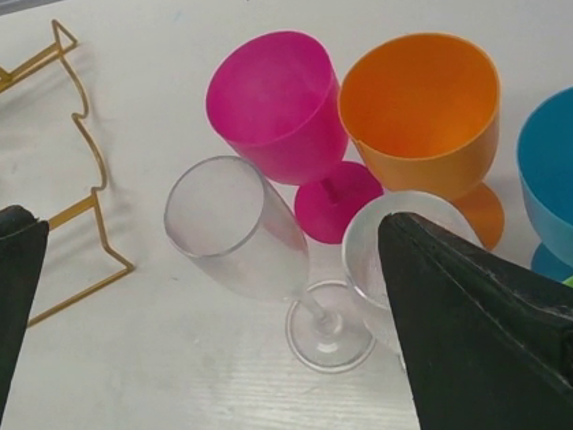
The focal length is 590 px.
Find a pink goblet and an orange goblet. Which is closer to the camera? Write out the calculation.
Pink goblet: at (273, 88), depth ≈ 41.1 cm
Orange goblet: at (422, 83), depth ≈ 36.0 cm
Comparison: 36.0 < 41.1
Closer: orange goblet
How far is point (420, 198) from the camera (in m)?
0.275
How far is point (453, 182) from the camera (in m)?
0.314
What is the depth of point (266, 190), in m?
0.269
